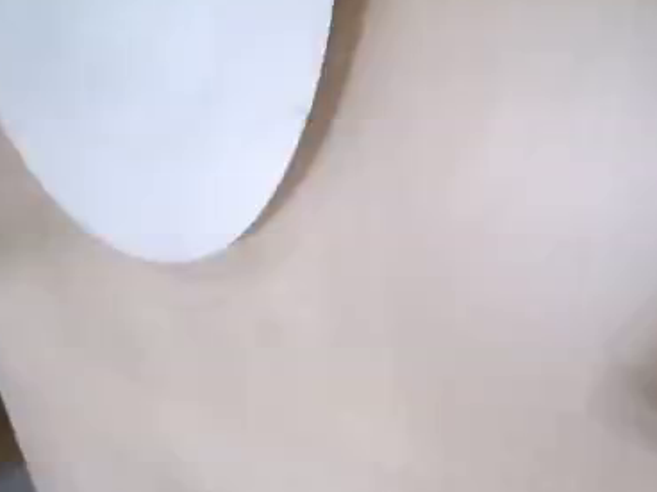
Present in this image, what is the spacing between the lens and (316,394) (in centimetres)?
16.3

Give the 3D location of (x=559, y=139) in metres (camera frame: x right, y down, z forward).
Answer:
(0.036, -0.016, 0.108)

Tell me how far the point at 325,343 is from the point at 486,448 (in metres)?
0.044

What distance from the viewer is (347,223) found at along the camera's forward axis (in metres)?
0.139

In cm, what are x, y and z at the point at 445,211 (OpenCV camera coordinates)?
(2.2, -0.6, 12.4)

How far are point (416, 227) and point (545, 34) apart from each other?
3.9cm

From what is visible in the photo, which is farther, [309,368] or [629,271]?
[309,368]

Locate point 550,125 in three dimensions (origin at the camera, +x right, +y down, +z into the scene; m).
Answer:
(0.034, -0.018, 0.108)

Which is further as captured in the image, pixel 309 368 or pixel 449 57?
pixel 309 368

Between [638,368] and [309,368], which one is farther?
[309,368]

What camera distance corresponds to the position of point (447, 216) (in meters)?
0.124

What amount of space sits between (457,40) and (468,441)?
8.1 cm

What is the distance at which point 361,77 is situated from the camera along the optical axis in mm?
127

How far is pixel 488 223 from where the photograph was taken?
0.392 ft

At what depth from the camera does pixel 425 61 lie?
118 millimetres

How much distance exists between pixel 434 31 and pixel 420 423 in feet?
0.271

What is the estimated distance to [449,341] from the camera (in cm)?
13.2

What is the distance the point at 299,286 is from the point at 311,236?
15 millimetres

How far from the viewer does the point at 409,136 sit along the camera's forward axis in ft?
0.407

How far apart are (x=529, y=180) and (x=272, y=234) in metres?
0.062

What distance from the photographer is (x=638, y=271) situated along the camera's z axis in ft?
0.349
